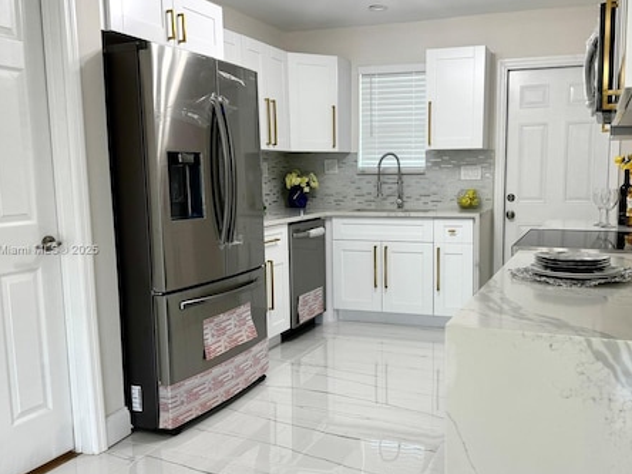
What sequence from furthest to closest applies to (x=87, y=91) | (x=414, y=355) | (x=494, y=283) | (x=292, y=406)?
(x=414, y=355) → (x=292, y=406) → (x=87, y=91) → (x=494, y=283)

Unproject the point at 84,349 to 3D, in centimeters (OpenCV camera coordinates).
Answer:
(-100, 49, 265)

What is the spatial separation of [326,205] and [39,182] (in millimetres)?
3192

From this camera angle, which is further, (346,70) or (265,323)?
(346,70)

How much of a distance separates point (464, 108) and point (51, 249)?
324 cm

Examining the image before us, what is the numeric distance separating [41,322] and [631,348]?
230cm

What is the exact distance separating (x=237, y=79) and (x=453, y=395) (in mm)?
2369

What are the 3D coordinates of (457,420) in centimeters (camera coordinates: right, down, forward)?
(31, 41, 127)

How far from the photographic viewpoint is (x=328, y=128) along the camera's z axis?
5.02m

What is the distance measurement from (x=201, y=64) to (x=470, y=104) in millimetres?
2456

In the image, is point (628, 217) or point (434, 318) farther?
point (434, 318)

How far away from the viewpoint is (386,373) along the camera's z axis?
360 centimetres

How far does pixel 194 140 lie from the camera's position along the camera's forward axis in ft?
9.42

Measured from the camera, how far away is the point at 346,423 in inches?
113

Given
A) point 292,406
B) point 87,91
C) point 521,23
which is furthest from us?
point 521,23

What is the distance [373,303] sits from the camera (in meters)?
4.75

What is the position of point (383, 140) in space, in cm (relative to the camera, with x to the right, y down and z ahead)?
(61, -86, 525)

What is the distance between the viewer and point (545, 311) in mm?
1335

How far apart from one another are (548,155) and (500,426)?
396cm

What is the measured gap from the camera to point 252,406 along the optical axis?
125 inches

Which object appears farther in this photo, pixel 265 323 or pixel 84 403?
pixel 265 323

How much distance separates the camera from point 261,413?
3.07m

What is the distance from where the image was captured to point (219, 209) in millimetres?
3024
